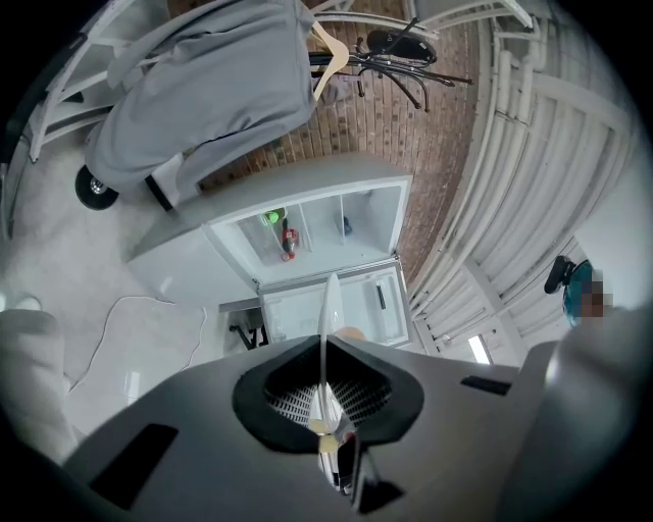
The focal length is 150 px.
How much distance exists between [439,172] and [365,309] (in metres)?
1.225

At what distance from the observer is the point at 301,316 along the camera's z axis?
2.425 feet

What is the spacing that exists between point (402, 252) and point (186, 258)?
1857mm

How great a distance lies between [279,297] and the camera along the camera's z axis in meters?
0.758

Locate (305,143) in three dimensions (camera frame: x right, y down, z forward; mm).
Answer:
(-107, -701, 783)

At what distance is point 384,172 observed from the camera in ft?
1.742

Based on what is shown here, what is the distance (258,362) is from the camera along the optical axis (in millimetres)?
65

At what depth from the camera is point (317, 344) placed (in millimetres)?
95

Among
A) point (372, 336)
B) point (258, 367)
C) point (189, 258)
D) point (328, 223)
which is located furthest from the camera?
point (328, 223)

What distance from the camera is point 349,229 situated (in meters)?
0.945

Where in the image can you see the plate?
(330, 312)

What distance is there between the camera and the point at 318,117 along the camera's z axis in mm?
684

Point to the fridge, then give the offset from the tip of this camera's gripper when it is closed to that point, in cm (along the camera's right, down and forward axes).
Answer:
(195, 260), offset (-55.0, -5.5, 43.3)

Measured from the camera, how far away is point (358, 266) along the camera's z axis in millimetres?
811

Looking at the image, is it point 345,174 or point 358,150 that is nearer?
point 345,174

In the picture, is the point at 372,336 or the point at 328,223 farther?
the point at 328,223

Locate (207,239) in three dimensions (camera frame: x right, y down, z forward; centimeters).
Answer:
(-42.9, -8.1, 49.1)

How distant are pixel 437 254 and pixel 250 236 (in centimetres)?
209.2

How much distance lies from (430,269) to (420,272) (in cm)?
14.4
